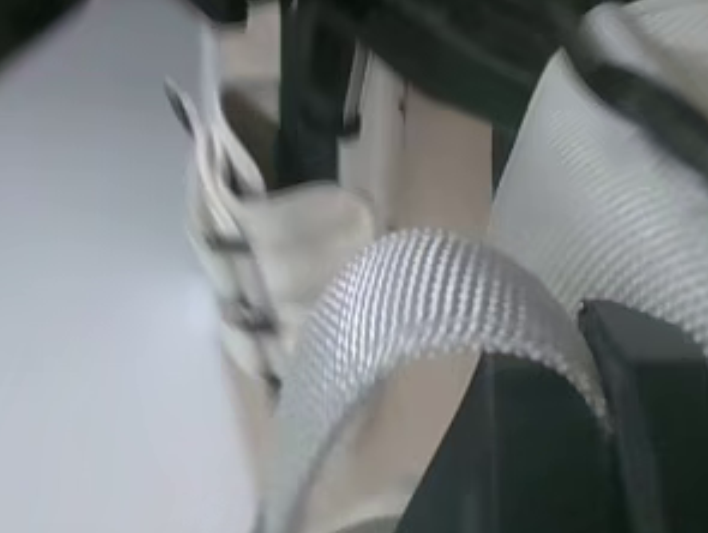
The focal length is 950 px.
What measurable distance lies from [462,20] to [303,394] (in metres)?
0.079

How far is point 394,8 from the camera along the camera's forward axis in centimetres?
15.5

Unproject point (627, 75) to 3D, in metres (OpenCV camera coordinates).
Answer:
(0.035, -0.025, 0.119)

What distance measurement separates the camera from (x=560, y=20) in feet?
0.443

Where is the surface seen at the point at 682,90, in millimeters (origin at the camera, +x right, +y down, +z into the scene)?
(41, -22, 115)

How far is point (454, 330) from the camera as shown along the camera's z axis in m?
0.079

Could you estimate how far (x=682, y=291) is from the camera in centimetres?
9.0

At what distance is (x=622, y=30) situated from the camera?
126 millimetres

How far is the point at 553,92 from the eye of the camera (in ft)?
0.418

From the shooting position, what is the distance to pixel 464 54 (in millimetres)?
146

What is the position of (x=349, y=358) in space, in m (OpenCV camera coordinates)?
(0.000, 0.008, 0.083)

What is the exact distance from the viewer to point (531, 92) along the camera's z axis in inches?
5.43

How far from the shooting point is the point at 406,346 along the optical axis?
0.262 feet
